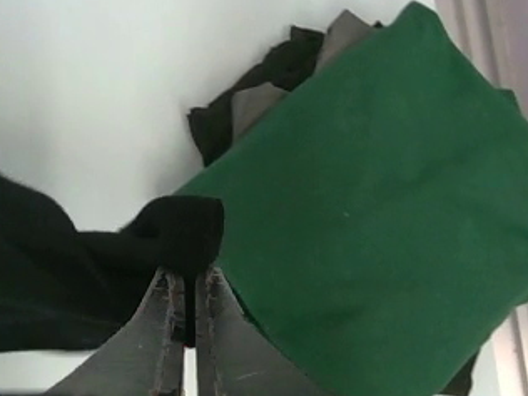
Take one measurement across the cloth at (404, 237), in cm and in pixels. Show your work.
Physical span ≈ 19.0 cm
Edge pixels: (289, 97), (485, 336)
Span in the image = √((485 - 289)² + (336 - 97)²) = 309 px
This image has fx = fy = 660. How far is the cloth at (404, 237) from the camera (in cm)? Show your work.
Distance from the camera = focal length · physical span / span in the image = 660 · 19.0 / 309 = 40.6 cm
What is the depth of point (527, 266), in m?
0.41
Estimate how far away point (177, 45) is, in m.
0.48
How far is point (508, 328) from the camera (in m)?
0.49
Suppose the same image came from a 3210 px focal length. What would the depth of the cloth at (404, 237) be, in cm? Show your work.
Distance from the camera = focal length · physical span / span in the image = 3210 · 19.0 / 309 = 197.4 cm
